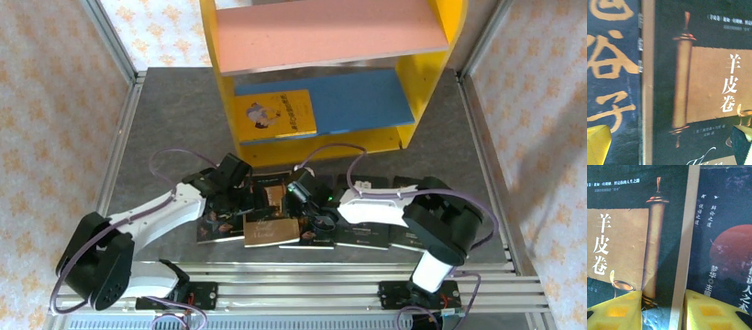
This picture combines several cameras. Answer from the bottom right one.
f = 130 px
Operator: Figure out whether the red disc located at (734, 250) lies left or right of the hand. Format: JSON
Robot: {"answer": "right"}
